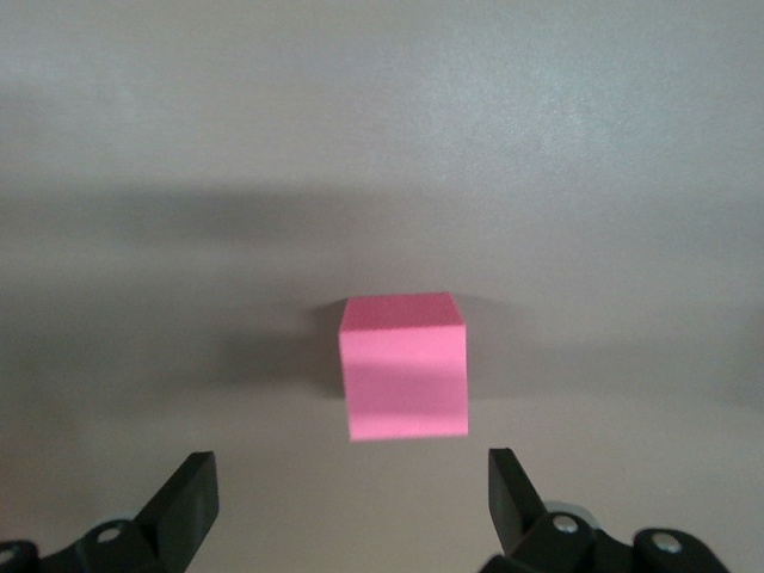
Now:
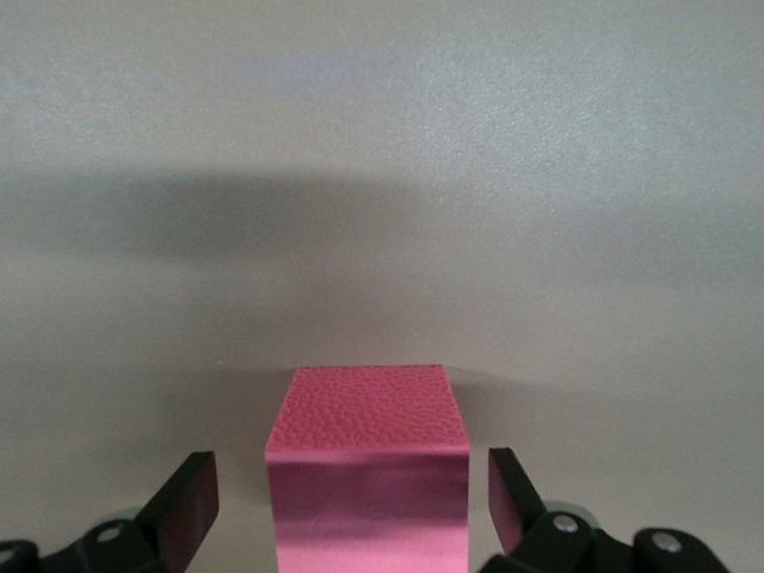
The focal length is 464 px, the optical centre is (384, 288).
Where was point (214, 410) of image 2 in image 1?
[290, 331]
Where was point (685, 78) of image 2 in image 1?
[605, 88]
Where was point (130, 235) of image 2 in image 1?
[233, 210]
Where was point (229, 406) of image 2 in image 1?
[301, 328]
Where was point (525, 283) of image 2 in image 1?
[504, 233]
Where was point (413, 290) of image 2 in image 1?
[426, 241]
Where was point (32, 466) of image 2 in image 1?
[165, 375]
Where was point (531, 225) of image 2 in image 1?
[506, 192]
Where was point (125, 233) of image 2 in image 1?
[230, 208]
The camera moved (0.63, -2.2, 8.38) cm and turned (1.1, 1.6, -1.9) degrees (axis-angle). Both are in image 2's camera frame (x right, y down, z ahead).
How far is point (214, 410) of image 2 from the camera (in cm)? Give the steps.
Same point in image 1: (290, 331)
Lens distortion: small
Corrected for the turn = (290, 331) rotated by (-1.1, -1.6, 1.9) degrees = (275, 337)
Disparity in y = 337 - 410 = -73 px
Pixels from centre = 337 - 288 = 49 px
Depth = (focal length · move down - pixels from centre · move ahead) / disparity = (464 · (-2.2) - 49 · 8.38) / (-73) = (-1020.8 - 410.62) / (-73) = -1431.42 / (-73) = 19.6 cm
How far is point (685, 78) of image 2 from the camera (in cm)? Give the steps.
Same point in image 1: (605, 88)
Lens distortion: small
Corrected for the turn = (605, 88) rotated by (-1.1, -1.6, 1.9) degrees = (594, 108)
Disparity in x = 594 - 685 = -91 px
Pixels from centre = 594 - 384 = 210 px
Depth = (focal length · move right - pixels from centre · move ahead) / disparity = (464 · 0.63 - 210 · 8.38) / (-91) = (292.32 - 1759.8) / (-91) = -1467.48 / (-91) = 16.1 cm
